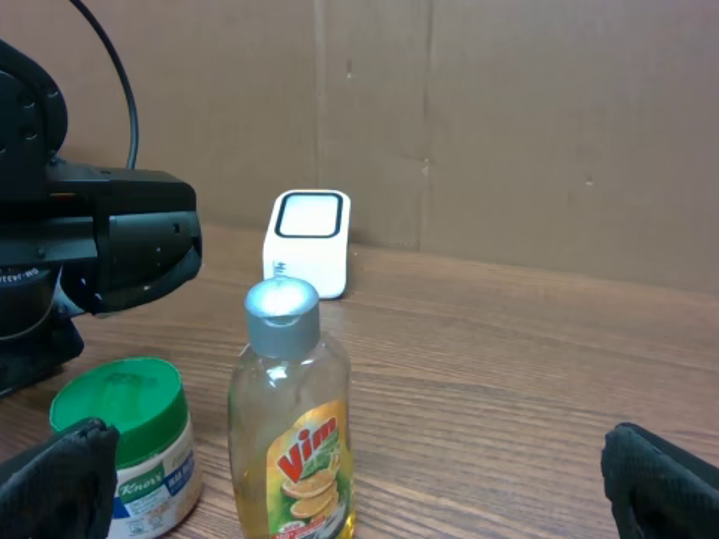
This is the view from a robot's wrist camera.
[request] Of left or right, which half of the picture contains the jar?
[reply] left
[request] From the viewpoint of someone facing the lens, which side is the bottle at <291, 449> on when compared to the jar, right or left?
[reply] left
